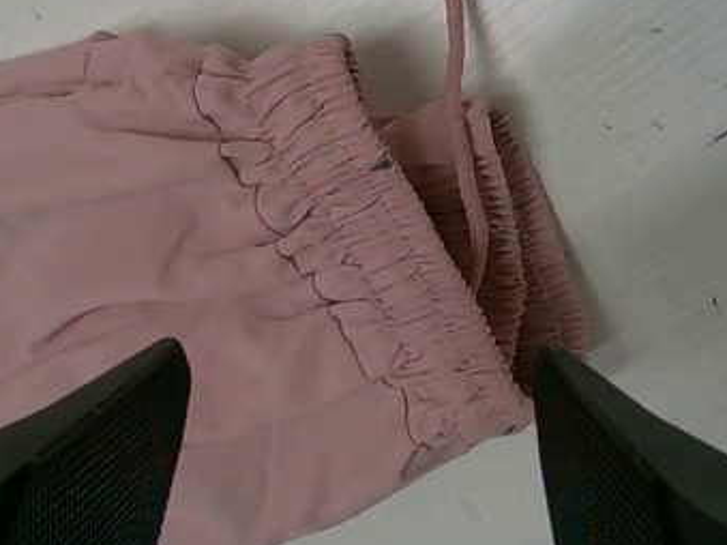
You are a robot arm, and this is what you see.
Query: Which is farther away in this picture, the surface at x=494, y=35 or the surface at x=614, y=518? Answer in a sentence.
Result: Seen from the camera, of the surface at x=494, y=35 and the surface at x=614, y=518 the further one is the surface at x=494, y=35.
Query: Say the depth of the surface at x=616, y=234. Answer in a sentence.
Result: In camera coordinates, the surface at x=616, y=234 has a depth of 269 mm.
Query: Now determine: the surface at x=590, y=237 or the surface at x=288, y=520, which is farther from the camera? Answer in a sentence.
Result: Between the surface at x=288, y=520 and the surface at x=590, y=237, the one that lies farther from the camera is the surface at x=288, y=520.
